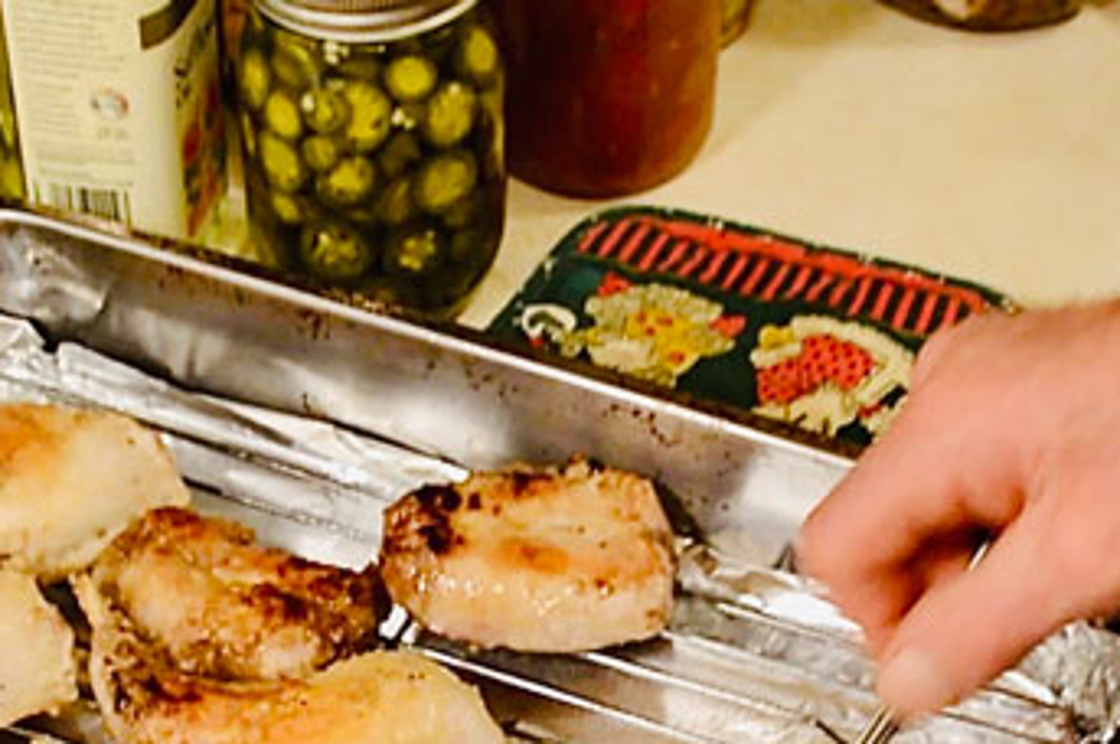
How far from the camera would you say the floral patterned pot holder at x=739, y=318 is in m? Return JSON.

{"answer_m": 1.119}

